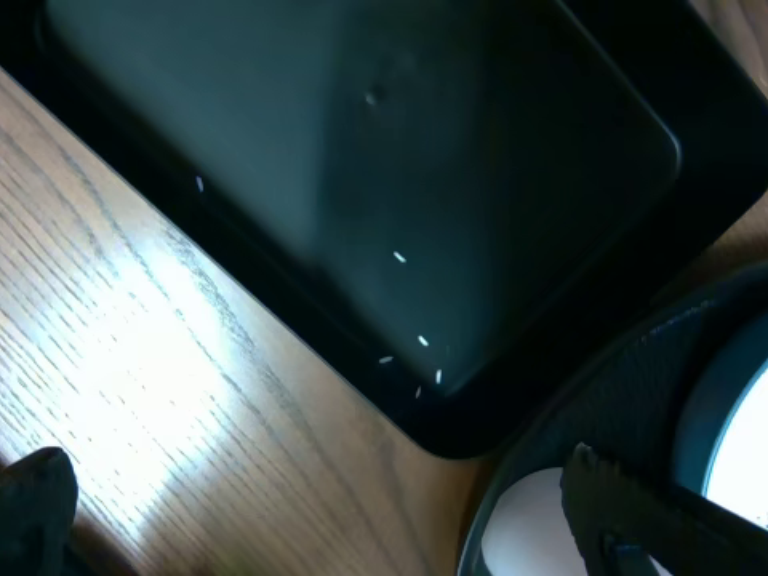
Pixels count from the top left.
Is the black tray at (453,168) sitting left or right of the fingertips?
right

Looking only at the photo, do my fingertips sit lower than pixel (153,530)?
no

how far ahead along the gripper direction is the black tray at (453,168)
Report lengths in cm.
16.0 cm

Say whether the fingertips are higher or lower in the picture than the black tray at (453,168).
lower

